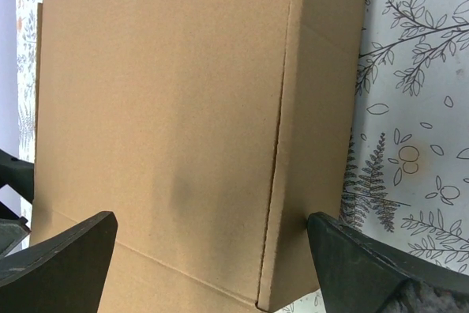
Sideways, where's the cardboard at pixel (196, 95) compared to the fingertips in inches?
Left by 0.3 inches.
How far should the end effector advance along its axis to be level with the cardboard in inches?
2.2 inches.
